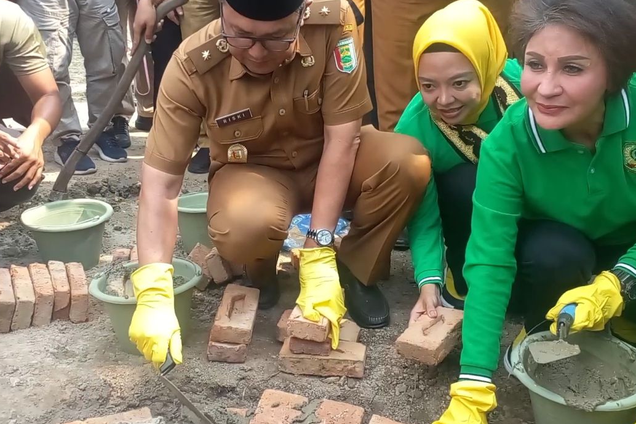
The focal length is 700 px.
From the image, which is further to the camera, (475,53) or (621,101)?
(475,53)

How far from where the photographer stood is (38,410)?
2.21m

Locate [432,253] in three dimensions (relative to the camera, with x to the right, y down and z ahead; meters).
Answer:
(0.42, 0.15, 2.61)

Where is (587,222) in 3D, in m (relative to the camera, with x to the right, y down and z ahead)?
(0.84, 0.03, 2.21)

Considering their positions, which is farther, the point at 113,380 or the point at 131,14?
the point at 131,14

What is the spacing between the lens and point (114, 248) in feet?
11.1

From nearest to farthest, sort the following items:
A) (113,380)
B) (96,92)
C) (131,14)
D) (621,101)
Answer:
(621,101), (113,380), (96,92), (131,14)

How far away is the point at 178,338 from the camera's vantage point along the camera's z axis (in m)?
2.13

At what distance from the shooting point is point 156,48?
4353 mm

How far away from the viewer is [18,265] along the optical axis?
3136 millimetres

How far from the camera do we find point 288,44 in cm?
222

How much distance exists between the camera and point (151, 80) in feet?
17.4

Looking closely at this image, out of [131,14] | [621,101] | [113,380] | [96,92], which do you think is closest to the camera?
[621,101]

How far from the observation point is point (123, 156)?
182 inches

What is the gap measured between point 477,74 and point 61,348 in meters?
1.78

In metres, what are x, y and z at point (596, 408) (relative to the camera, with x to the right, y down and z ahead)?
(0.71, 0.50, 1.81)

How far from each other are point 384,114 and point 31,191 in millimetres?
1708

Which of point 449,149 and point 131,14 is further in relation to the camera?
point 131,14

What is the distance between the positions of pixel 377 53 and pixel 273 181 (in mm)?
982

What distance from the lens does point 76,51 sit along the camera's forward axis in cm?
959

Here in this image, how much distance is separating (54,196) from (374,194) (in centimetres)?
202

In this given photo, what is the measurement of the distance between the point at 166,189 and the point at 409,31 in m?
1.38

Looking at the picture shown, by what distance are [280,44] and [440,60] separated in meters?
0.58
